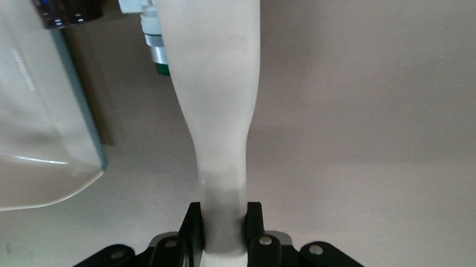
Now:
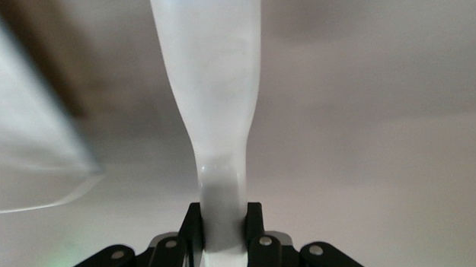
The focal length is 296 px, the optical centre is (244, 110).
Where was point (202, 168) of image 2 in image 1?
moved
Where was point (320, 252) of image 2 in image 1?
on the gripper
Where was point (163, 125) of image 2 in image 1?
hidden
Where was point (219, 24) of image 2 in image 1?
moved
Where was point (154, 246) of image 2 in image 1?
on the gripper
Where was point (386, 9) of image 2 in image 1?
out of view
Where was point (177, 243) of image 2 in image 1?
on the gripper
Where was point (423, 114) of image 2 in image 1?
out of view
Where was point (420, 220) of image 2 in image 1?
out of view
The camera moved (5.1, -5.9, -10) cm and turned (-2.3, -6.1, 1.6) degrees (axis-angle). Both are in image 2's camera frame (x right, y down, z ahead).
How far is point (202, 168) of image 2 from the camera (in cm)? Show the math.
Match in image 1: it moved, so can't triangulate
Depth ≈ 14.0 cm
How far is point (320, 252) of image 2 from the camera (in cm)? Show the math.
Match in image 1: it moves with the camera, so can't triangulate
Depth ≈ 10.6 cm
